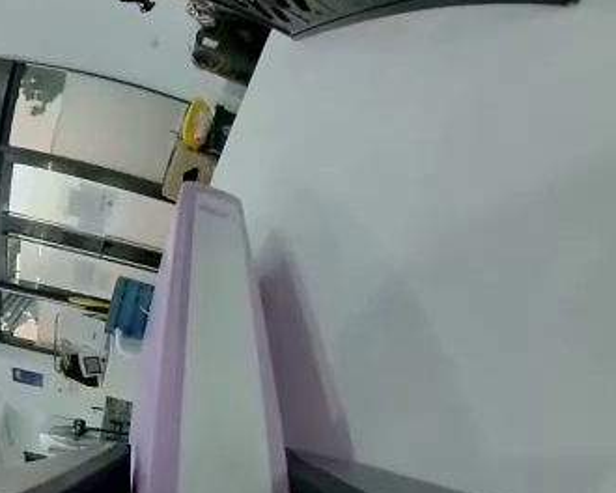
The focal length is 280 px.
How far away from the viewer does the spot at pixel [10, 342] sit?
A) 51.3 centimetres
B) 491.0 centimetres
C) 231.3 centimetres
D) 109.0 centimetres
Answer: C
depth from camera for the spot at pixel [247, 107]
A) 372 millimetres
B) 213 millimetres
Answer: A
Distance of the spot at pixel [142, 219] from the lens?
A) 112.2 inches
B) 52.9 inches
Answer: A
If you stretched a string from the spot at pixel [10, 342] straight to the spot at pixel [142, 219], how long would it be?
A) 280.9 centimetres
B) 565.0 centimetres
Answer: A
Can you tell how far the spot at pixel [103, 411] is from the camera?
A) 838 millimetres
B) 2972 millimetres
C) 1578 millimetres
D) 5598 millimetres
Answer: B
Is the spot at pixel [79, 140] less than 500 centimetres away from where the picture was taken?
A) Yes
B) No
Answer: A
